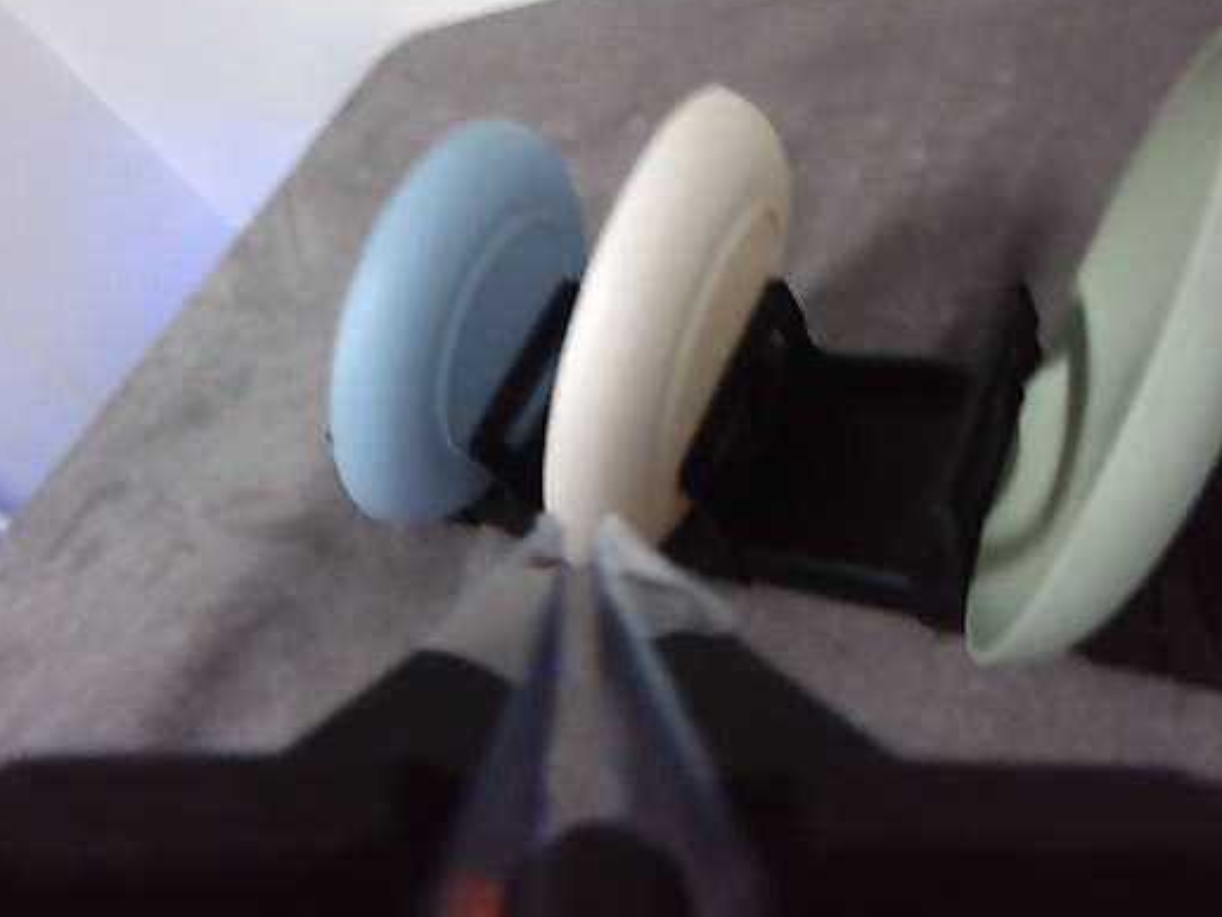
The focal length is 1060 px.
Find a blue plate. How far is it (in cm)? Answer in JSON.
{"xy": [429, 337], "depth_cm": 44.7}
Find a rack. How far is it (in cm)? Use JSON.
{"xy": [872, 467], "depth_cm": 45.9}
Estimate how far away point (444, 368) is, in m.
0.46
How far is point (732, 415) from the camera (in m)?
0.44
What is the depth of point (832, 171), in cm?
60.1
